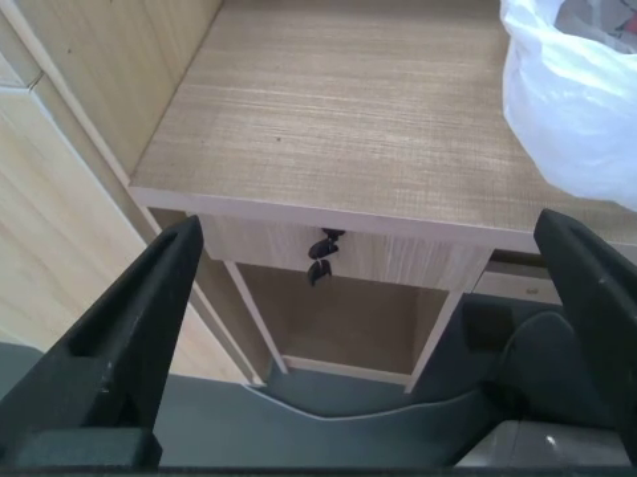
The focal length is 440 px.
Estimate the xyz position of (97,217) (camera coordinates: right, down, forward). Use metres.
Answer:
(-0.198, -0.018, 0.400)

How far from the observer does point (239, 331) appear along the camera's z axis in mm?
714

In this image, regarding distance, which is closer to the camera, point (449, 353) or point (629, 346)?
point (629, 346)

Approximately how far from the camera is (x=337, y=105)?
1.348 feet

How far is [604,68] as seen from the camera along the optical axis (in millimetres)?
246

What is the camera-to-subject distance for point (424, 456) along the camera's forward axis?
874 mm

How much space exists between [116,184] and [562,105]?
332 mm

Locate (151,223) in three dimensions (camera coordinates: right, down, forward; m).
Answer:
(-0.157, -0.014, 0.420)

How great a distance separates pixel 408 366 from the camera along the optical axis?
0.849 m

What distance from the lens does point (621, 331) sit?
90 millimetres

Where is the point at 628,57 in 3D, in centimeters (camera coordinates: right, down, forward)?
(17.1, -10.0, 24.5)

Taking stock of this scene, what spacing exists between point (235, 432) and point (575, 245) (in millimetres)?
930

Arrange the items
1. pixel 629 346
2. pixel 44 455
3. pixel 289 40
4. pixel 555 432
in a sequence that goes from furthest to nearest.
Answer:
pixel 555 432 > pixel 289 40 > pixel 629 346 > pixel 44 455

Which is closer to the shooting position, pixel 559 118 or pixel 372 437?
pixel 559 118

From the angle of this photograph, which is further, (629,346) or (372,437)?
(372,437)

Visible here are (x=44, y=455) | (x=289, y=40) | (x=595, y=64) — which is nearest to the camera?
(x=44, y=455)

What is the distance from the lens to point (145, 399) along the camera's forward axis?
9.0cm

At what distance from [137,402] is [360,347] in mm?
816

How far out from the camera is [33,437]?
6.6cm

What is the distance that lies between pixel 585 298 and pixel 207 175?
317 mm

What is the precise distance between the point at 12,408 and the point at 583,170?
0.315 meters

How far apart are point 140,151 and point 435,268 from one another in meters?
0.287

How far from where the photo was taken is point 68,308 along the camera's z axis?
637 mm
